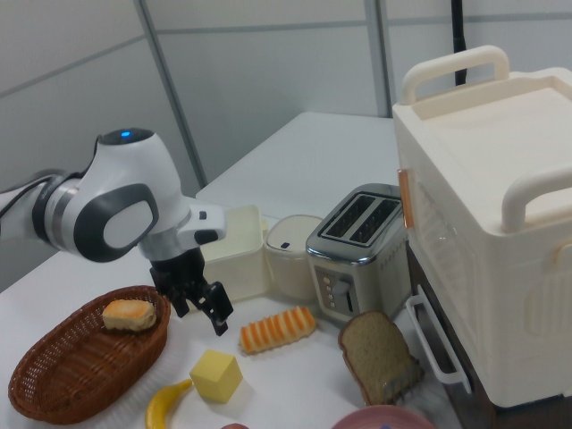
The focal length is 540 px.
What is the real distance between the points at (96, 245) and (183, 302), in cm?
29.0
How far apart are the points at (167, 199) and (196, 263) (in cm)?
12.2
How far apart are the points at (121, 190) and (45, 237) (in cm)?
12.4
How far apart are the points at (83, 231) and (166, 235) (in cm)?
12.8
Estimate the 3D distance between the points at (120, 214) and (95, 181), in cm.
5.2
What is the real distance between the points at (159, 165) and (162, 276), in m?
0.18
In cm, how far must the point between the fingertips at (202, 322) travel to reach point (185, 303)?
4.7
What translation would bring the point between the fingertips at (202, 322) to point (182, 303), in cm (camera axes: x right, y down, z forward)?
-3.5, -2.8, 1.6
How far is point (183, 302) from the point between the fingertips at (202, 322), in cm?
4.8
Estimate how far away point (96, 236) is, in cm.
64.0
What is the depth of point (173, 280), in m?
0.79
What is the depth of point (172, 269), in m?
0.78
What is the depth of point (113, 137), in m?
0.69
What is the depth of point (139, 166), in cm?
68.0
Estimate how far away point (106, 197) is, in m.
0.65
